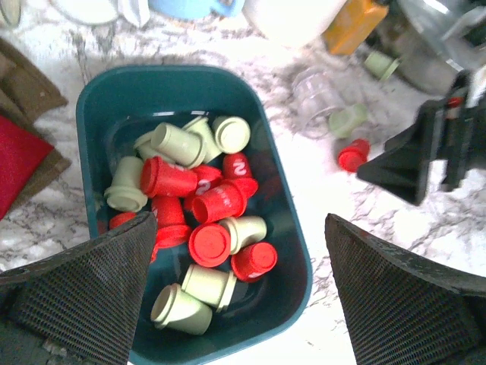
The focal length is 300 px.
What is the depth value of the red cloth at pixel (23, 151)? I need it in centimetres.
=> approx. 24.6 cm
Check: the red cloth lies to the left of the end effector? Answer yes or no.
=> yes
